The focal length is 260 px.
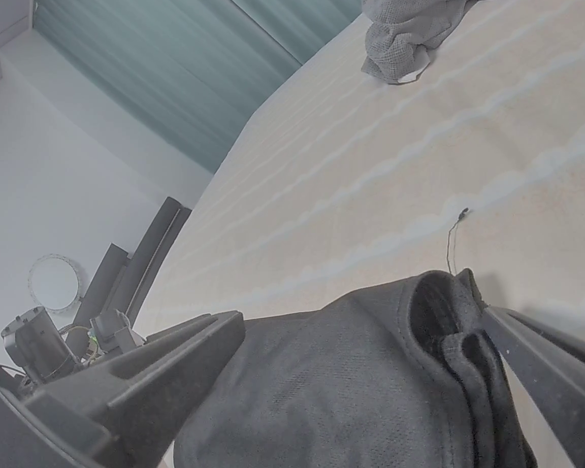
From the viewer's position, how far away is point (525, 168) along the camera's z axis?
0.338 ft

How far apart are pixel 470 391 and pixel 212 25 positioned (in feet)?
6.441

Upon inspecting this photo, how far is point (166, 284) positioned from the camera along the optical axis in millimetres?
777

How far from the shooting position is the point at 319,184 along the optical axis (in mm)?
295

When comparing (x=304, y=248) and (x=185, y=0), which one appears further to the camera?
(x=185, y=0)

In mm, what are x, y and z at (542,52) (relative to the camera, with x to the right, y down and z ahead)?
(182, -132, 108)

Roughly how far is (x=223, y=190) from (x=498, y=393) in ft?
2.541

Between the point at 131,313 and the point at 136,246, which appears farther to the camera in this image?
the point at 136,246

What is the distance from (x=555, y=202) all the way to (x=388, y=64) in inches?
9.34

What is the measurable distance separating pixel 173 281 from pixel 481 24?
2.721 feet

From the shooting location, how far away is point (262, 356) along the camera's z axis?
0.198 m

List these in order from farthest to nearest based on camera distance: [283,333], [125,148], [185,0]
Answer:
[125,148]
[185,0]
[283,333]

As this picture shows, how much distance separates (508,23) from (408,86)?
0.131 m

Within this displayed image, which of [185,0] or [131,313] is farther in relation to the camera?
[131,313]

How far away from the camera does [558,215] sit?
82mm

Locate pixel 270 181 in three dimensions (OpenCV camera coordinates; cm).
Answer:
(-3.8, -8.7, 45.0)

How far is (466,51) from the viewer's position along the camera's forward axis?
18.4cm

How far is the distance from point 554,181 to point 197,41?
2.039m

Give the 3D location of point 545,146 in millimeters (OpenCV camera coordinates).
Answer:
(135, -43, 95)

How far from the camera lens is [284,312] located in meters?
0.232

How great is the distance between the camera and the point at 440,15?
221 mm

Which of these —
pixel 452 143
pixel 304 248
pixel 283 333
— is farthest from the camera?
pixel 304 248

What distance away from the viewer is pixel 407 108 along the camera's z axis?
225mm
